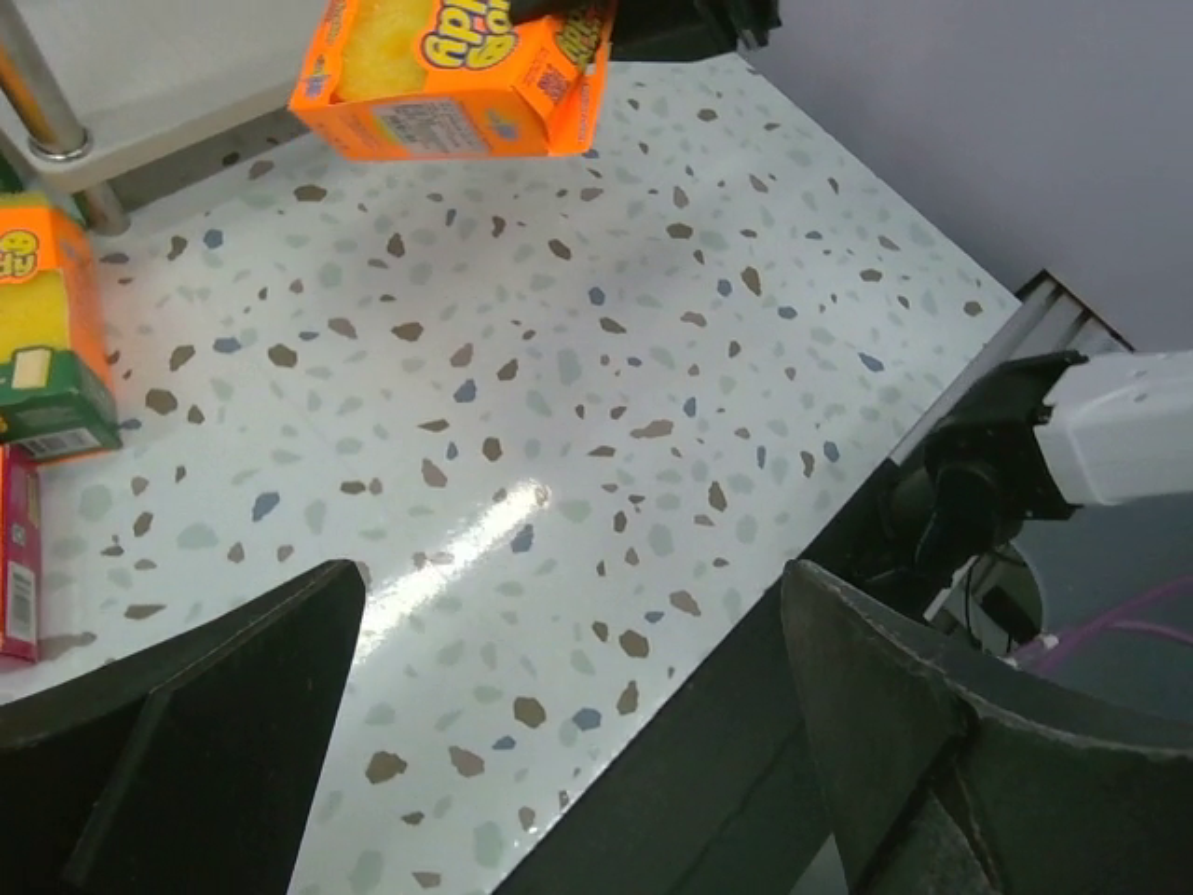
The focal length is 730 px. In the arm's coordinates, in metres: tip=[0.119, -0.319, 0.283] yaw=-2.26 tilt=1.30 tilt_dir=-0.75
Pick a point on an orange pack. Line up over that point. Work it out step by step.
Orange pack: at (407, 79)
Spot straight below the gripper: (485, 715)
Gap right in the picture: about -0.063 m
Gap up in the picture: about 0.245 m
Picture right, in the arm's axes = (cos(yaw), sin(yaw)) = (cos(-2.26), sin(-2.26)) = (-0.636, -0.772)
Picture up, in the arm's axes = (-sin(yaw), cos(yaw)) = (0.772, -0.636)
Move = gap right * picture right + gap up * picture up = -0.063 * (-0.636, -0.772) + 0.245 * (0.772, -0.636) = (0.229, -0.107) m
Target = tip + move = (0.119, -0.319) + (0.229, -0.107) = (0.348, -0.426) m
Length of the move = sqrt(0.229^2 + (-0.107)^2) = 0.253 m
Lined up before the move (within 0.02 m)? 0.253 >= 0.02, so no
